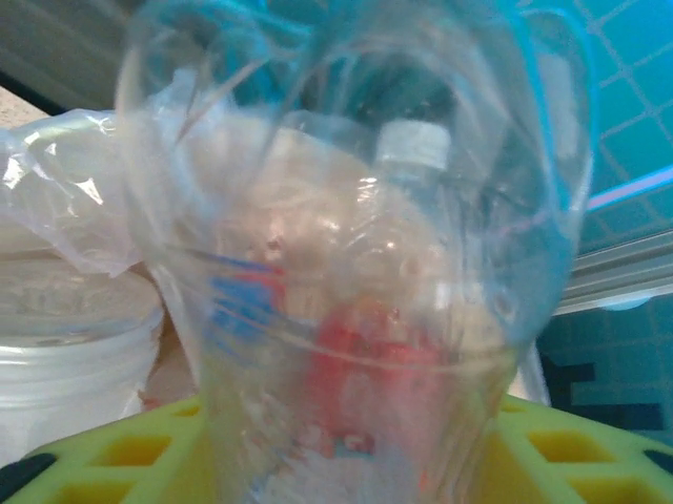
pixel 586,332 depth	0.379 m
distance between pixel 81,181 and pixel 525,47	0.253 m
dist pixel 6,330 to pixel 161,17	0.253 m
